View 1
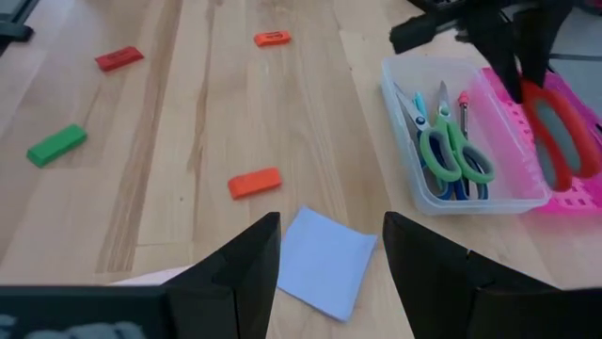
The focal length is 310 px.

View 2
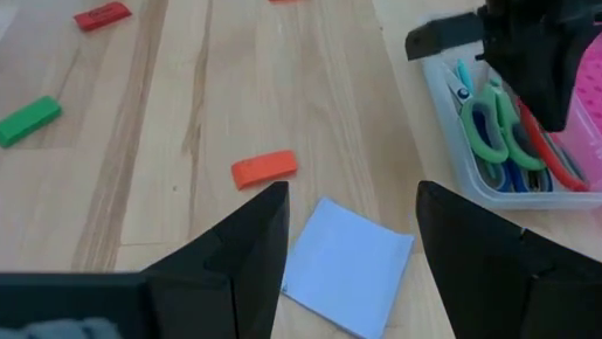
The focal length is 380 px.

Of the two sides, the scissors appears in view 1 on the right.
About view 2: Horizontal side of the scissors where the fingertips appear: left
